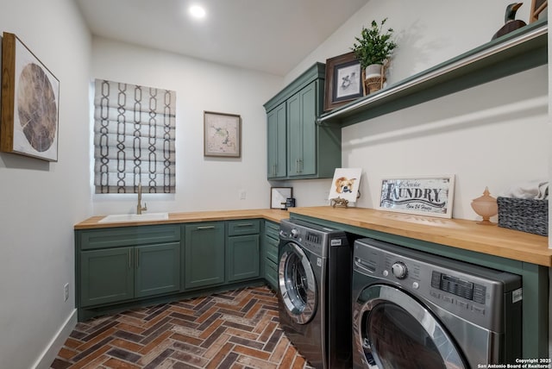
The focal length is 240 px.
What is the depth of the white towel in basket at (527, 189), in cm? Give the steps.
Endpoints: (501, 195), (547, 194)
Actual size ~ 22.3 cm
Size in pixels = sqrt((547 - 501)**2 + (195 - 194)**2) = 46 px
Depth = focal length * actual size / size in pixels = 240 * 22.3 / 46 = 116.3 cm
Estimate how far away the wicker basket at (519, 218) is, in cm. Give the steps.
Endpoints: (497, 216), (548, 216)
Actual size ~ 23.1 cm
Size in pixels = 548 - 497 = 51 px
Depth = focal length * actual size / size in pixels = 240 * 23.1 / 51 = 108.7 cm
